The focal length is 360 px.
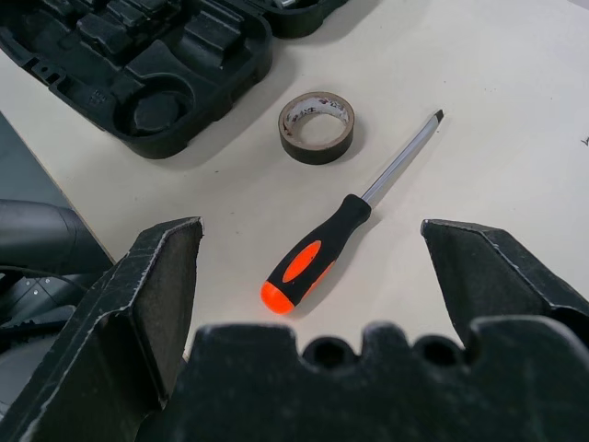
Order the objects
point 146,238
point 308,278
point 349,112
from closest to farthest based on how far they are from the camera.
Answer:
point 146,238 < point 308,278 < point 349,112

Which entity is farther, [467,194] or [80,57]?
[80,57]

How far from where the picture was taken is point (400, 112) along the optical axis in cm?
25.5

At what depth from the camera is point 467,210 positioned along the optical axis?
22.1 centimetres

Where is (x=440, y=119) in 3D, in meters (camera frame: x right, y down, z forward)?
(0.102, -0.068, 0.250)

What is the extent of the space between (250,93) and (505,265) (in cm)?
24.5

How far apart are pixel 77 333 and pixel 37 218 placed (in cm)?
47.9

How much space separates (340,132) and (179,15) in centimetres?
17.6

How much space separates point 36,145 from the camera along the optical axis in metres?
0.282

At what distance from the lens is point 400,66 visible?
10.65 inches

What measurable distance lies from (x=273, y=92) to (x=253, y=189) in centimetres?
8.0

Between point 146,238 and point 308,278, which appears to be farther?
point 308,278

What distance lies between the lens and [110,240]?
0.808ft

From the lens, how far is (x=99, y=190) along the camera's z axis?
261 millimetres

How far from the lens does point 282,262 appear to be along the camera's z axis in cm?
20.4

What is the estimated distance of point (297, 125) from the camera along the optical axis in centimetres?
26.3

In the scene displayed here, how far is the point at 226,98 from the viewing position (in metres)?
0.263

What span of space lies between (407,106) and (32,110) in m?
0.293

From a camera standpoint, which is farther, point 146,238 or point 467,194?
point 467,194

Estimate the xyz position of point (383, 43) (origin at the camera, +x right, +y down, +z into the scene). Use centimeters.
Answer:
(7.1, -13.4, 28.1)

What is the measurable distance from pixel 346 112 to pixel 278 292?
13.2 cm

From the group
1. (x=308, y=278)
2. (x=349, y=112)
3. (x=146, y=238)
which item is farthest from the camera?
(x=349, y=112)

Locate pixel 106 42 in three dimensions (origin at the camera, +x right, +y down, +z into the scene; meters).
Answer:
(-0.146, -0.140, 0.289)
